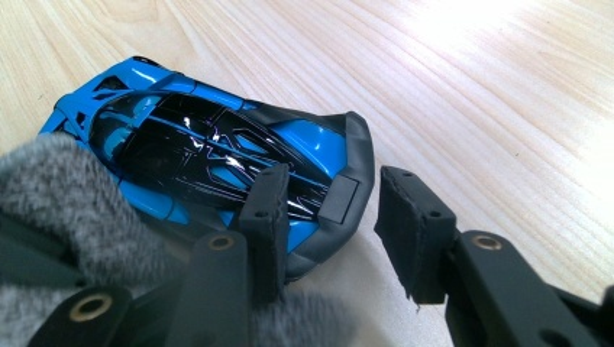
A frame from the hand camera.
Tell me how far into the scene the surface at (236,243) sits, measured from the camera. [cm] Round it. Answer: ~7 centimetres
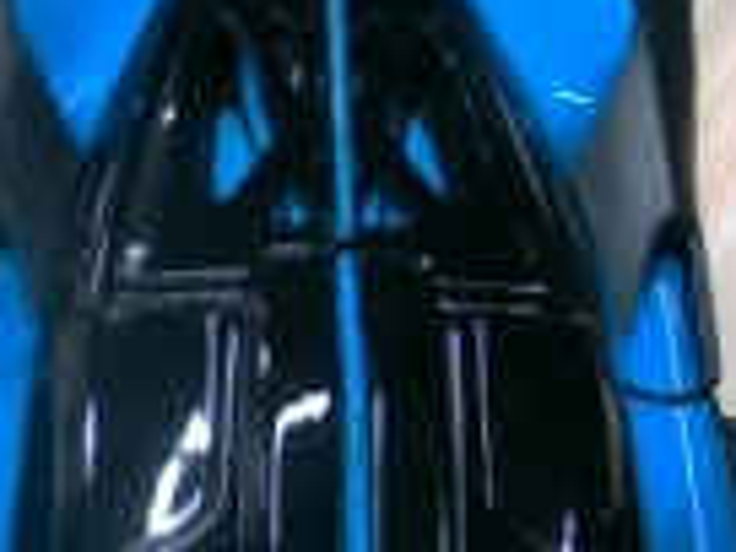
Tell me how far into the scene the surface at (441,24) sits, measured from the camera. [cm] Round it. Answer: ~9 centimetres
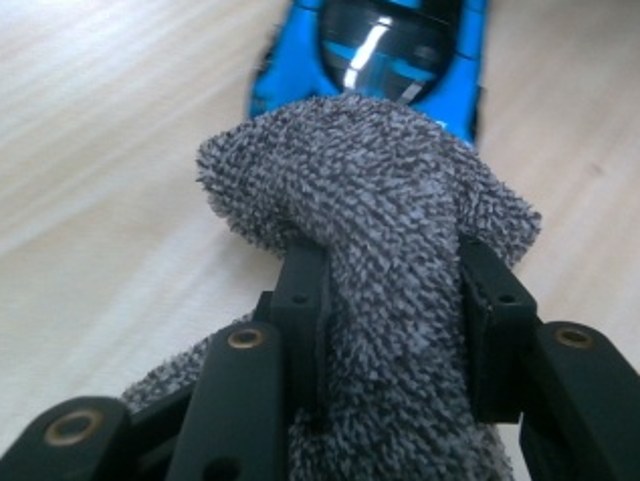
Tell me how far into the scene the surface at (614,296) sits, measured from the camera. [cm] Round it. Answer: ~13 centimetres
